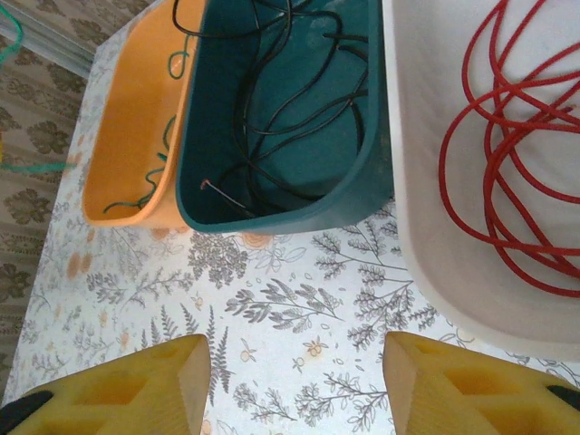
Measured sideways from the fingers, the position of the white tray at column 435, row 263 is 0.06 m to the right.
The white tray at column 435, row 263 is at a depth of 0.16 m.
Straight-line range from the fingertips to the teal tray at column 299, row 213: 0.10 m.
